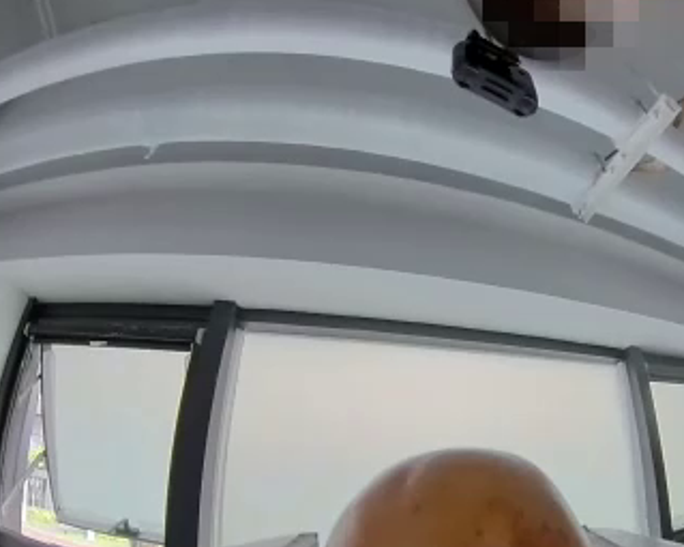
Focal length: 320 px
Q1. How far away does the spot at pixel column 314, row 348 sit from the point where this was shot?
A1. 109.4 cm

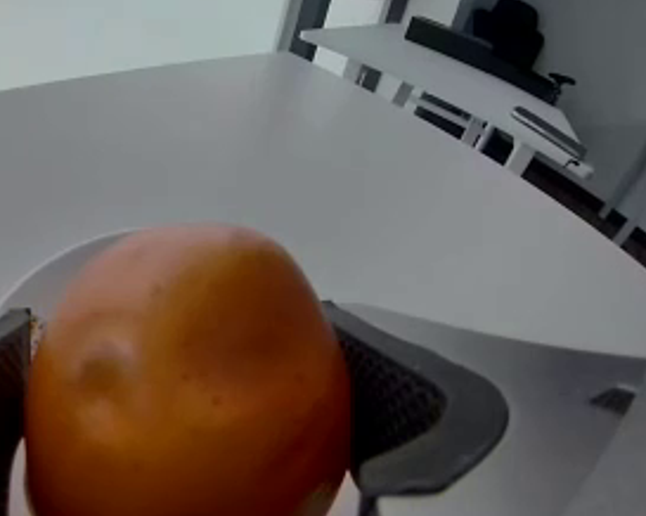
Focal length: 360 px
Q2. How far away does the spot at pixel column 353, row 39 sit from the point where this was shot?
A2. 72.5 cm

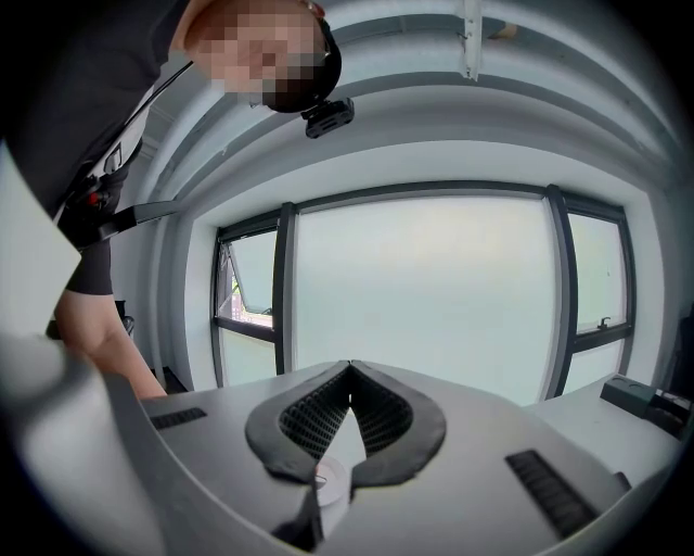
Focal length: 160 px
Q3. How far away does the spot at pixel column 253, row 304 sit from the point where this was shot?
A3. 136.7 cm

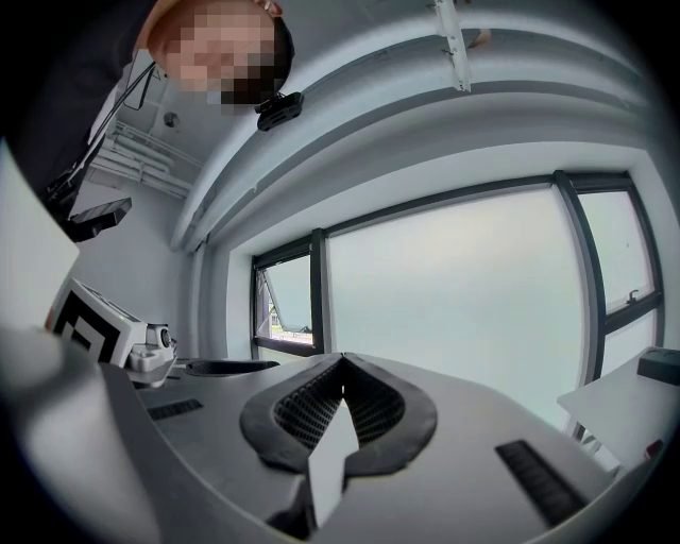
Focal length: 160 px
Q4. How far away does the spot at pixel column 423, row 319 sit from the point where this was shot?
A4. 78.8 cm

